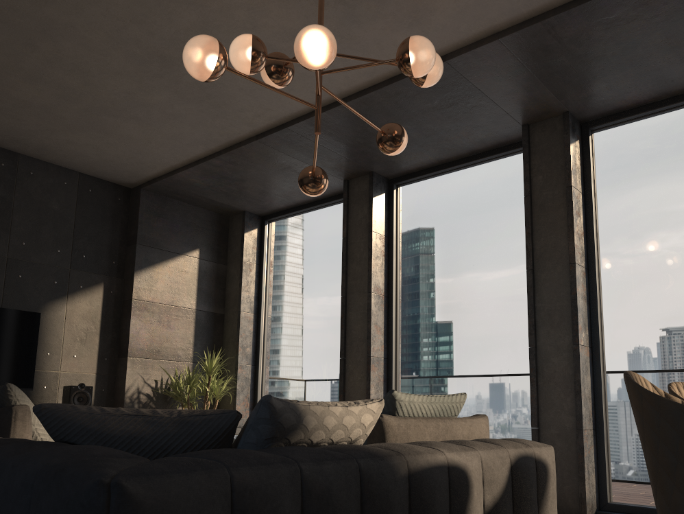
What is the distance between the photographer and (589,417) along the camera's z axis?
14.0ft

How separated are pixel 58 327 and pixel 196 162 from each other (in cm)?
209

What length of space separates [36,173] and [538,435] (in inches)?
202

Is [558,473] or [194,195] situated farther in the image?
[194,195]

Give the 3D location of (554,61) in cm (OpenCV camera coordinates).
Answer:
(141, -129, 414)

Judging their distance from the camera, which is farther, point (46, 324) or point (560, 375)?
point (46, 324)

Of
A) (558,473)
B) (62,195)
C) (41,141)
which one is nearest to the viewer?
(558,473)

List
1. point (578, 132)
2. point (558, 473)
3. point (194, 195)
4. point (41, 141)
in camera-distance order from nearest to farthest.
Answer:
point (558, 473) → point (578, 132) → point (41, 141) → point (194, 195)

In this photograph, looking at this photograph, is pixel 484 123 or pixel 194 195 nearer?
pixel 484 123

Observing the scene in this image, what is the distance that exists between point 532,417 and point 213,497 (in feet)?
12.3

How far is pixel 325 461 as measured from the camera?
143 cm

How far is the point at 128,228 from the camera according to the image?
660 cm

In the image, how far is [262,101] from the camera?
15.9 feet

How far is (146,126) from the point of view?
5.28 metres

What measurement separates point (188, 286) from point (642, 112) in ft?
15.6

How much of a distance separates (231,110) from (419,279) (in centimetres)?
225

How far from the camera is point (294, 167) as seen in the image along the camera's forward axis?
593cm

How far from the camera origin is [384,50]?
163 inches

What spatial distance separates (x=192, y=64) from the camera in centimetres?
263

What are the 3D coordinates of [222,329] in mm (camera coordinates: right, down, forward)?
(-1409, 848, 7085)

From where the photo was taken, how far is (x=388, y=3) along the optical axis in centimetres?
369

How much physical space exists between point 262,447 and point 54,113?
175 inches

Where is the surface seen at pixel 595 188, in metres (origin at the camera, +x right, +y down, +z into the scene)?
(1.98, -0.53, 4.80)
